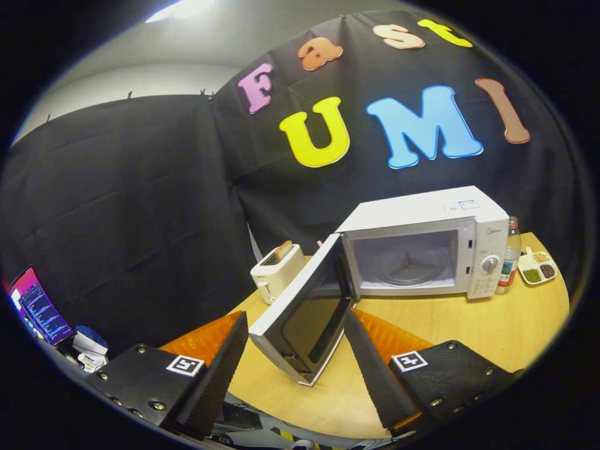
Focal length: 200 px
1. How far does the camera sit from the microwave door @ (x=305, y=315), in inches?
12.0 in or so.
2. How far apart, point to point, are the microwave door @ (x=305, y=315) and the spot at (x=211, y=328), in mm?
233 mm or so.
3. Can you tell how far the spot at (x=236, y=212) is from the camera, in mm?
1130 mm.
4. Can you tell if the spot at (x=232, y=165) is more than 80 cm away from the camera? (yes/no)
Yes
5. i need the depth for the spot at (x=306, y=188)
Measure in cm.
90.0 cm or so.
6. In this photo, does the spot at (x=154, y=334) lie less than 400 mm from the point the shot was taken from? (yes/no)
No
